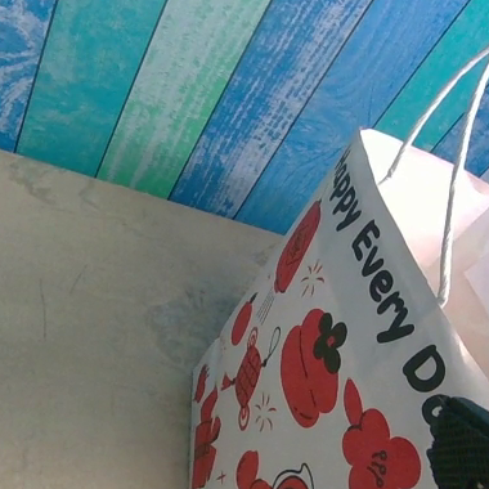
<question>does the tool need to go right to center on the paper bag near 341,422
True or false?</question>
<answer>true</answer>
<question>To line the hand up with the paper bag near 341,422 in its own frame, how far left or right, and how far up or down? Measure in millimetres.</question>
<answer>60mm to the right, 91mm down</answer>
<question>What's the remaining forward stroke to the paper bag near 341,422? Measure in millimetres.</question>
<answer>about 91mm</answer>
